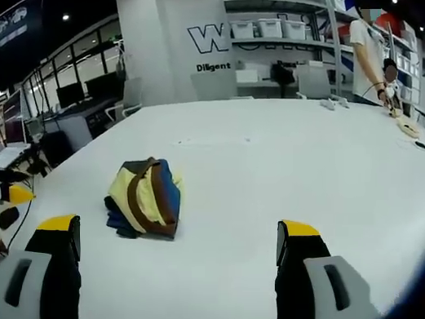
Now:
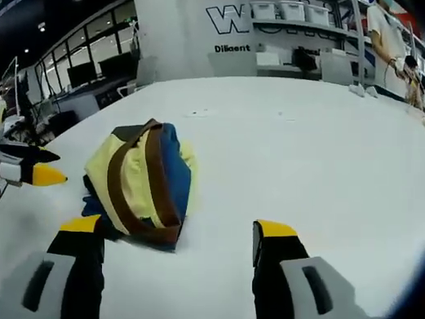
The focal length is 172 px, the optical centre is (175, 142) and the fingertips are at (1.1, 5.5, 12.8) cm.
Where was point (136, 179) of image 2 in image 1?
[146, 198]
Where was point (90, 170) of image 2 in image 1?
[114, 193]
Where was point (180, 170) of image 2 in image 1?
[173, 191]
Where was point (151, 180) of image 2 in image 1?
[156, 199]
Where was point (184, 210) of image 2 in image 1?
[178, 215]
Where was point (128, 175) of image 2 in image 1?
[141, 196]
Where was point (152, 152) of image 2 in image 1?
[156, 182]
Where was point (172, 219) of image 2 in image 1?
[171, 220]
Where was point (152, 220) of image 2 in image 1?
[160, 222]
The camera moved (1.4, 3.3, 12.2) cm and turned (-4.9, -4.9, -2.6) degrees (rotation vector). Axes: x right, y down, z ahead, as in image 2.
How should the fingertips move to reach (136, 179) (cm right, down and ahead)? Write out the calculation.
Match in image 1: (146, 198)
Lens distortion: small
With the camera's turn undone = (146, 198) rotated by (4.9, 4.9, 2.6) degrees = (159, 181)
Disparity in x = 159 - 136 = 23 px
Pixels from centre = 159 - 175 = -16 px
Depth = (focal length * move right - pixels from centre * move ahead) / disparity = (172 * 1.4 - (-16) * 12.2) / 23 = (240.8 - (-195.2)) / 23 = 436 / 23 = 19.0 cm
Right of the camera = (x - centre x) * depth / focal length = (136 - 175) * 19.0 / 172 = -4.3 cm
Down from the camera = (y - centre y) * depth / focal length = (179 - 142) * 19.0 / 172 = 4.1 cm
Offset = (right, down, depth) - fingertips = (-4.3, 4.1, 19.0) - (1.1, 5.5, 12.8) = (-5.4, -1.4, 6.2) cm
Between the fingers? no
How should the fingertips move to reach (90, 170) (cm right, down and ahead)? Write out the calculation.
Match in image 1: (114, 193)
Lens distortion: large, but it mostly cancels out here
With the camera's turn undone = (114, 193) rotated by (4.9, 4.9, 2.6) degrees = (129, 174)
Disparity in x = 129 - 90 = 39 px
Pixels from centre = 129 - 175 = -46 px
Depth = (focal length * move right - pixels from centre * move ahead) / disparity = (172 * 1.4 - (-46) * 12.2) / 39 = (240.8 - (-561.2)) / 39 = 802 / 39 = 20.6 cm
Right of the camera: about -11.1 cm
Down from the camera: about 3.7 cm
Offset = (right, down, depth) - fingertips = (-11.1, 3.7, 20.6) - (1.1, 5.5, 12.8) = (-12.2, -1.8, 7.8) cm
Between the fingers? no
